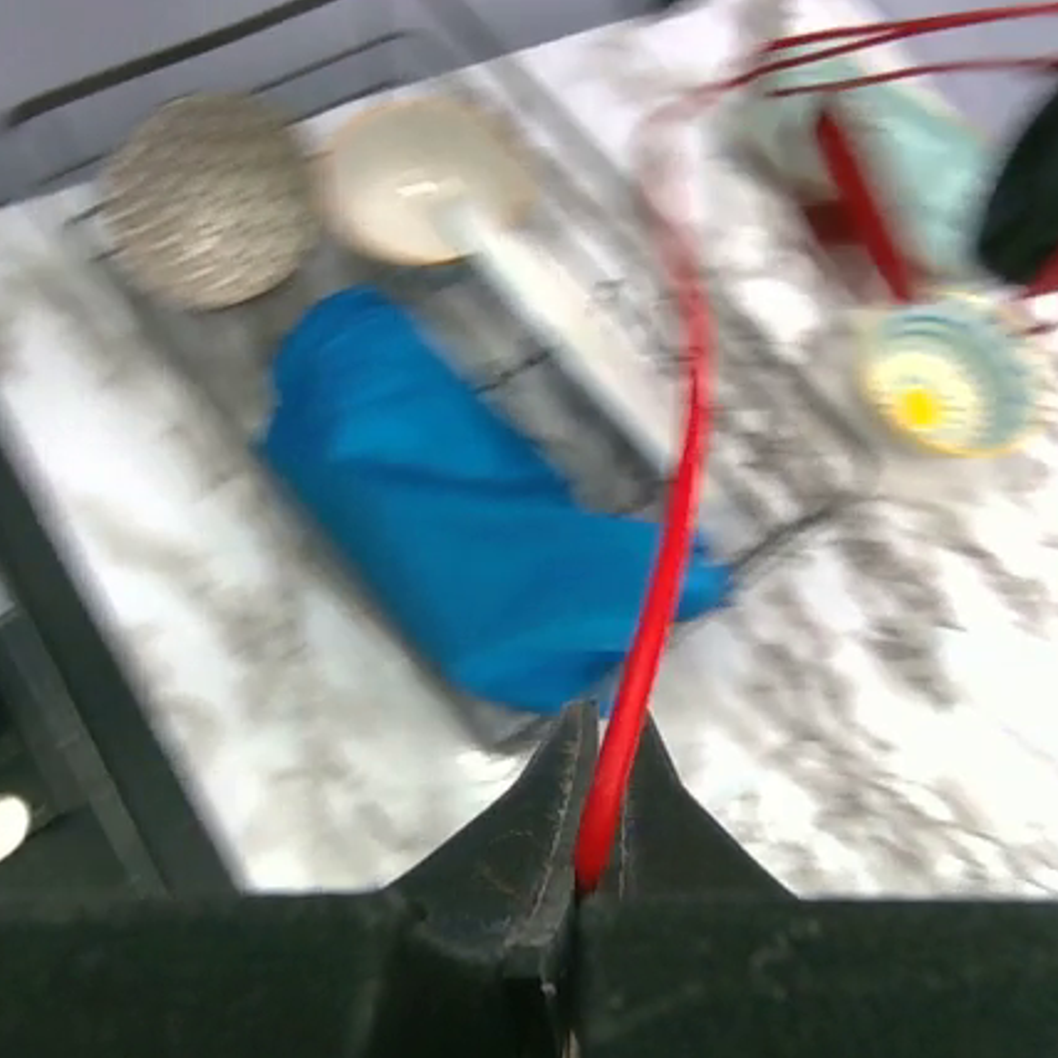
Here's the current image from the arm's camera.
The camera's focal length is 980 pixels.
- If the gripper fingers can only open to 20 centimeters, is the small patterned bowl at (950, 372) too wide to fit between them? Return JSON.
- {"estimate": false}
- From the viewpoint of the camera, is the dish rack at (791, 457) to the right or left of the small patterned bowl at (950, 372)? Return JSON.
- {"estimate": "left"}
